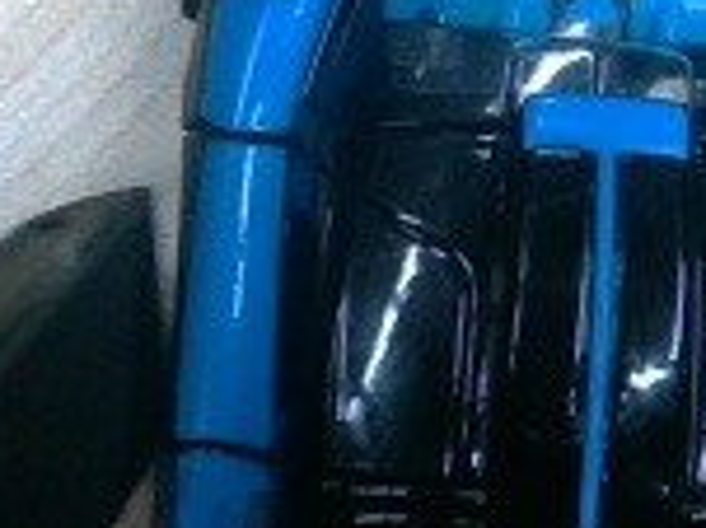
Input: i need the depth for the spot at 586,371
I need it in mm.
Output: 65 mm
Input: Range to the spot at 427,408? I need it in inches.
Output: 2.7 in
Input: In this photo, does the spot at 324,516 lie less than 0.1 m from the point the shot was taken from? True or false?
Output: true
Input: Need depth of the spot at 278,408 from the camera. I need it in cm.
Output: 7.5 cm
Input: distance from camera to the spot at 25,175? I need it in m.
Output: 0.110 m
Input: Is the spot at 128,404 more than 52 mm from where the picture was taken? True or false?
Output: true
